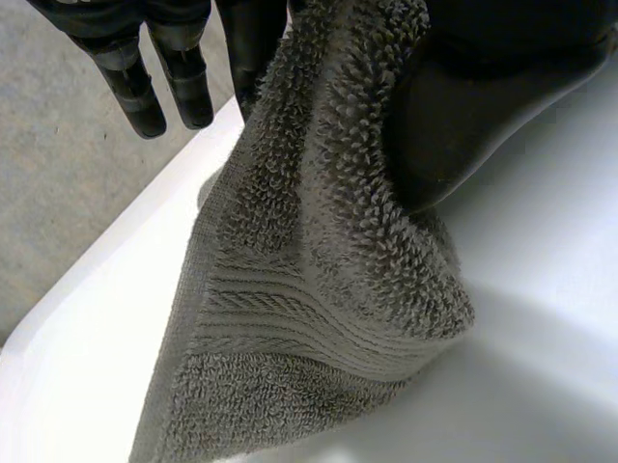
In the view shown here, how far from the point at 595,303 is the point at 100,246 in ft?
2.024

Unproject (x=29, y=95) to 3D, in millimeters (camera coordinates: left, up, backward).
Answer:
(405, 202, -542)

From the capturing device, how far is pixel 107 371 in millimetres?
349

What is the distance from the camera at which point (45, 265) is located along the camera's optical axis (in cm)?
60.6

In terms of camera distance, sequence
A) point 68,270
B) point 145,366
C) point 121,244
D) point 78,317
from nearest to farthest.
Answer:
point 145,366, point 78,317, point 121,244, point 68,270

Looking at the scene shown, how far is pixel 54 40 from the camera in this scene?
54.2cm

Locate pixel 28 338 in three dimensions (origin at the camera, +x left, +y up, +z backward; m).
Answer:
(0.383, -0.141, -0.511)

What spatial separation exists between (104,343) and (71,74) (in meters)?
0.422

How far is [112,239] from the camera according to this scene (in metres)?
0.569

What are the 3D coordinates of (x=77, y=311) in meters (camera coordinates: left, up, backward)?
(0.276, -0.091, -0.447)

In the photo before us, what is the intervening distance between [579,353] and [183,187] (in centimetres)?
48.5

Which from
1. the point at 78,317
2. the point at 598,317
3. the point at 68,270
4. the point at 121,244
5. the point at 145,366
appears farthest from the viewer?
the point at 68,270

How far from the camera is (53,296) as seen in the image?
0.562 m

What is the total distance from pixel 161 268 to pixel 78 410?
0.152 metres

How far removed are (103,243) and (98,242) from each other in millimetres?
37

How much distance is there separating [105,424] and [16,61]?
0.516 meters

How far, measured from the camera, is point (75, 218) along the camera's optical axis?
2.007ft

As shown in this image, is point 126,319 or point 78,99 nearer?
point 126,319

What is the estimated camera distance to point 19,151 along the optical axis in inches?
21.74

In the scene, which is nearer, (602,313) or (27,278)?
(602,313)

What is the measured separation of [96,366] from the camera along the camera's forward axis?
0.363 metres

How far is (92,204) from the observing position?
61.9 centimetres

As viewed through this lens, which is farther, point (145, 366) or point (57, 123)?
point (57, 123)
